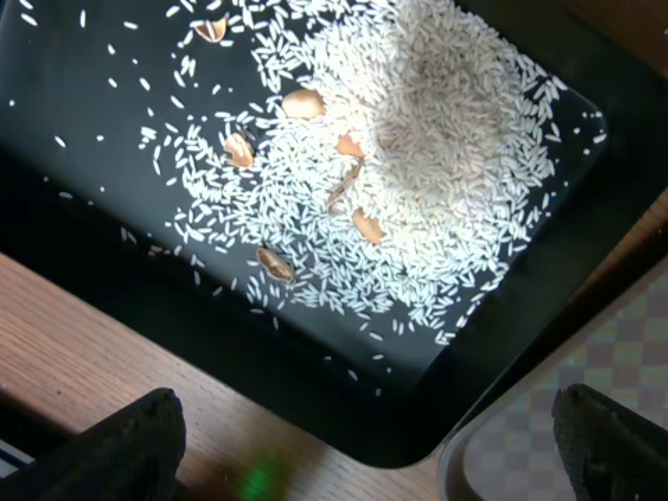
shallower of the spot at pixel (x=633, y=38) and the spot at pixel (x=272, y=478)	the spot at pixel (x=633, y=38)
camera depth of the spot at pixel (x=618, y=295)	19 cm
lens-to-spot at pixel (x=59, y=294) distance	25 cm
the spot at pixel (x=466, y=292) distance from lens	21 cm
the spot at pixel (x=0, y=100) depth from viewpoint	22 cm
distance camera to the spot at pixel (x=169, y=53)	20 cm
